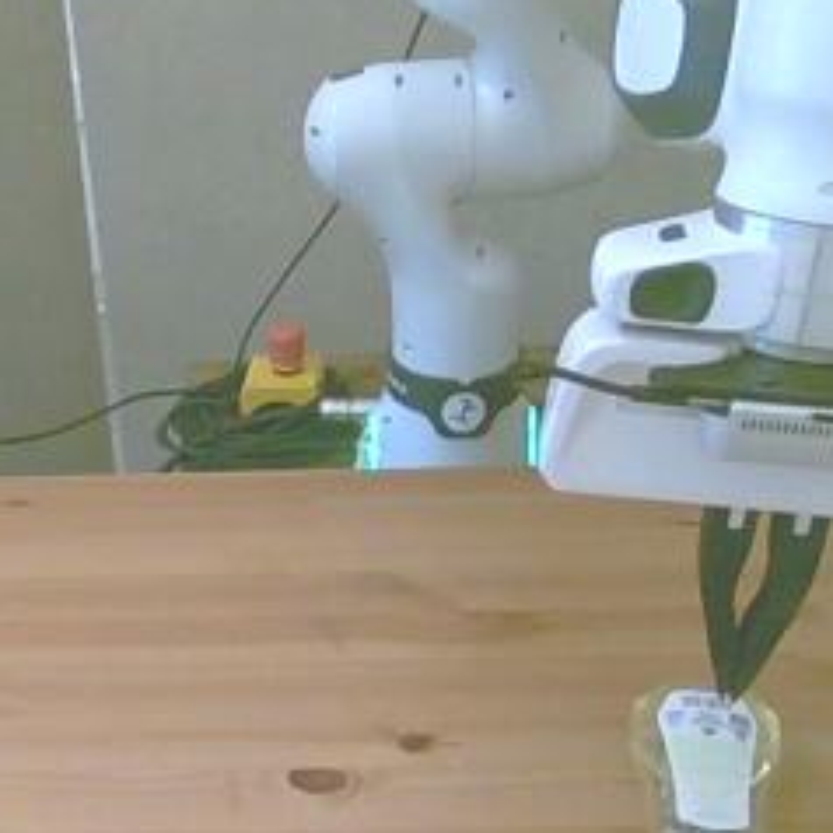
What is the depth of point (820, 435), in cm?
55.9
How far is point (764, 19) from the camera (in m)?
0.498
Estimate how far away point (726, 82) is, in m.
0.530
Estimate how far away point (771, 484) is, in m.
0.572
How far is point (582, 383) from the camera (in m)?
0.562
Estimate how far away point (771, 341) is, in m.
0.538
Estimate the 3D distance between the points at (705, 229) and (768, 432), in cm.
8.6
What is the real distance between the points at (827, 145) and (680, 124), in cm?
7.6
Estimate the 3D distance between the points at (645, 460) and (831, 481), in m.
0.074
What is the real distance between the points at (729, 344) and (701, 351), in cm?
1.4
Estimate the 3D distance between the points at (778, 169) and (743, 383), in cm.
8.8
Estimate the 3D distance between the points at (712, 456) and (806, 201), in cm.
11.1
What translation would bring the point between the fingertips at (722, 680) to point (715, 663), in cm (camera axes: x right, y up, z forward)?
-0.8, 0.9, -1.5
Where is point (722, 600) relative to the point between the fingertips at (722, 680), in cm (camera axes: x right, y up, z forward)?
-1.0, 3.7, -2.9
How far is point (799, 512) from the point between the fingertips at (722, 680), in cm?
9.2
